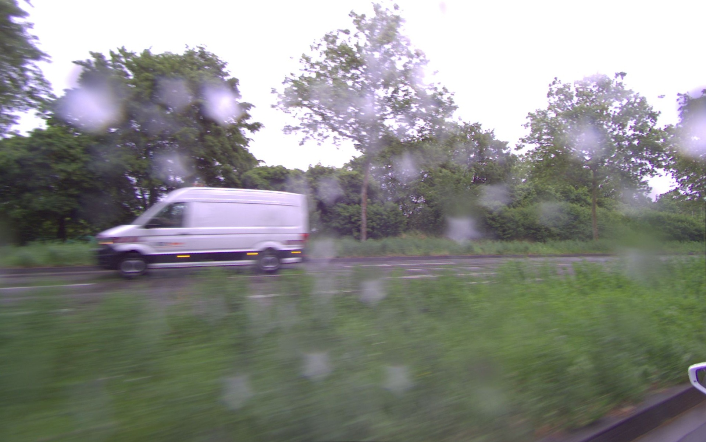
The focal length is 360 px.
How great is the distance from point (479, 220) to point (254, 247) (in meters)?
22.3

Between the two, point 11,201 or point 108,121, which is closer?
point 11,201

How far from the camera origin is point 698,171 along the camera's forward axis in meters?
28.5

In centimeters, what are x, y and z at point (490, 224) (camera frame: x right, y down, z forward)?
(1096, 5, 2948)

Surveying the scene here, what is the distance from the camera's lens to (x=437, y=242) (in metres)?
18.6

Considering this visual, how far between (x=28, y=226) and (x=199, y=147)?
1253 centimetres

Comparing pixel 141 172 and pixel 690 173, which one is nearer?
pixel 141 172

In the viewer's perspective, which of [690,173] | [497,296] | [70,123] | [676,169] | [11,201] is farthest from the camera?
[676,169]

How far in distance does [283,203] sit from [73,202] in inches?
553

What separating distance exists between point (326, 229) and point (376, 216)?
1399cm

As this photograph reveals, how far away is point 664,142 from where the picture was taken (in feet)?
70.8

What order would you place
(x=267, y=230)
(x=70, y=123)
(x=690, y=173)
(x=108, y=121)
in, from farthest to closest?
(x=690, y=173)
(x=70, y=123)
(x=108, y=121)
(x=267, y=230)

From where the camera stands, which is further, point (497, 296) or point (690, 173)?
point (690, 173)

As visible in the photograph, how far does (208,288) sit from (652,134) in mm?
25827

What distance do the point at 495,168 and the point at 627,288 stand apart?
31.8 meters

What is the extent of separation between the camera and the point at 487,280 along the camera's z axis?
24.1ft

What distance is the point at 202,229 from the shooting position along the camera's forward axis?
10428mm

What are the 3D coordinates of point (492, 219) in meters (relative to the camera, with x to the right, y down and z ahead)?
(11.07, -0.34, 29.17)

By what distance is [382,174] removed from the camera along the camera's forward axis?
122 ft

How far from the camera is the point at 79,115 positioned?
22.6m

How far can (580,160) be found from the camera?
23.4 meters

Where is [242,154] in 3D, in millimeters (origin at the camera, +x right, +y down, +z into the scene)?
(-7923, -4699, 25439)

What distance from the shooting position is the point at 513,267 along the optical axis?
7751 millimetres
